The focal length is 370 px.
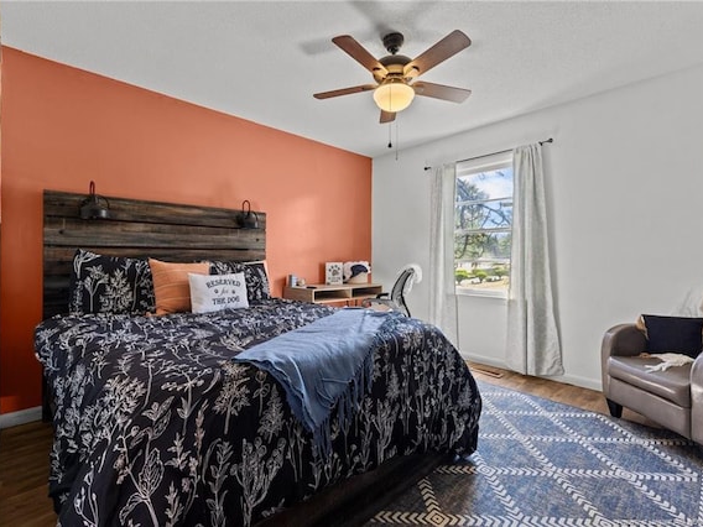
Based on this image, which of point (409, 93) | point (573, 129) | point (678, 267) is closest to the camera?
point (409, 93)

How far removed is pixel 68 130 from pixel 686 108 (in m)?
4.44

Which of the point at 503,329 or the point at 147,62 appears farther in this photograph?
the point at 503,329

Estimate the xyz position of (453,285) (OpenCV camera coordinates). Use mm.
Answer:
(1136, 240, 4144)

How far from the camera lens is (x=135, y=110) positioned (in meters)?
2.97

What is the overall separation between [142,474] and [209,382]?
0.92 ft

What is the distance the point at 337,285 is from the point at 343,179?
4.38ft

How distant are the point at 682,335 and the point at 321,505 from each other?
2504 mm

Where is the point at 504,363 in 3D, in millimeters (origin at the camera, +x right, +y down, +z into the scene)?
(1537, 1000, 3745)

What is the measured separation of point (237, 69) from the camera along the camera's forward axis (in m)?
2.70

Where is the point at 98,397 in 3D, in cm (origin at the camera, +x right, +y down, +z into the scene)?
(-86, 46, 128)

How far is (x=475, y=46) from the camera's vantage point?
2396mm

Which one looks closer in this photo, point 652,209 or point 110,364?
point 110,364

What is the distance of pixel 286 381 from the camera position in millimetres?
1288

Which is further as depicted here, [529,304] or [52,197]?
[529,304]

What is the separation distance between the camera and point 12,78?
2455 mm

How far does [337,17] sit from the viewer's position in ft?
6.97

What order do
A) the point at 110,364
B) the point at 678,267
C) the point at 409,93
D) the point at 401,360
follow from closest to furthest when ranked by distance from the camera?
1. the point at 110,364
2. the point at 401,360
3. the point at 409,93
4. the point at 678,267

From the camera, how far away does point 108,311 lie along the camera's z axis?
2486 mm

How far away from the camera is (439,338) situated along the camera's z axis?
202 centimetres

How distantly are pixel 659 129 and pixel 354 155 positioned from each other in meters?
3.04

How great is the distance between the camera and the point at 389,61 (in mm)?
2197

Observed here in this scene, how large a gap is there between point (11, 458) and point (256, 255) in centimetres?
222
